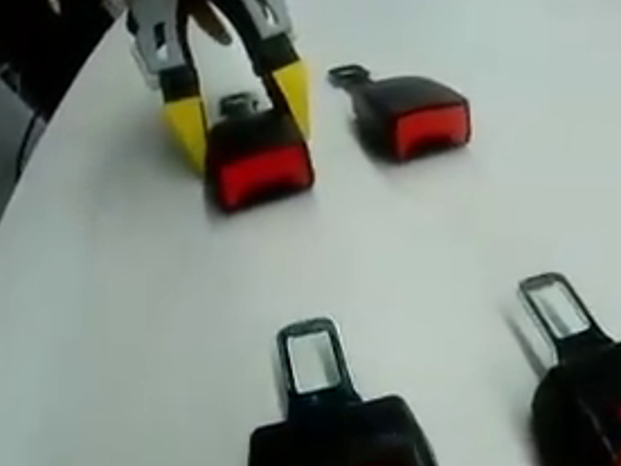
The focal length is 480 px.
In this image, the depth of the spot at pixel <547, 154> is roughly 25 centimetres.
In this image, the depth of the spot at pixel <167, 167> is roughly 30 centimetres.
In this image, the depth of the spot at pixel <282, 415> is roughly 15 centimetres.
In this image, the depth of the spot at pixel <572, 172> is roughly 23 centimetres.
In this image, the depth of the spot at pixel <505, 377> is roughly 15 centimetres.
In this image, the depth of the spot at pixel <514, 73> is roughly 35 centimetres.
